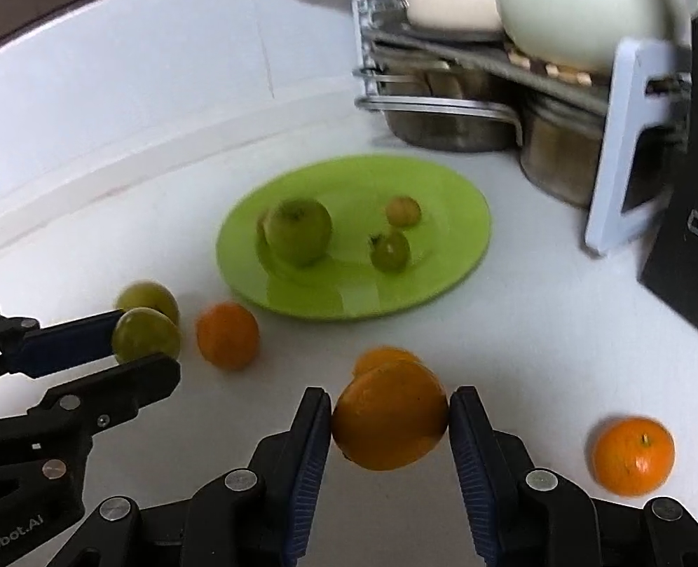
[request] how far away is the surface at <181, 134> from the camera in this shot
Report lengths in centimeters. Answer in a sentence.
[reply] It's roughly 50.5 cm from the lens.
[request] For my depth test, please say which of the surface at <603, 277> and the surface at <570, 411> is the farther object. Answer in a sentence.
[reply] The surface at <603, 277> sits farther back.
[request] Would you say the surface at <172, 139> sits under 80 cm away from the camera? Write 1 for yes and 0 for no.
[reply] 1
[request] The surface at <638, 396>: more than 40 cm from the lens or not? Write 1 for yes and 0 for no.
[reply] 0
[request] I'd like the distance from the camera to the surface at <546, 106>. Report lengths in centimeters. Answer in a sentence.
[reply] It's roughly 32.1 cm from the lens.
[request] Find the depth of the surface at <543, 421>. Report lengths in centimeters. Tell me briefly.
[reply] Somewhere near 20.9 cm.
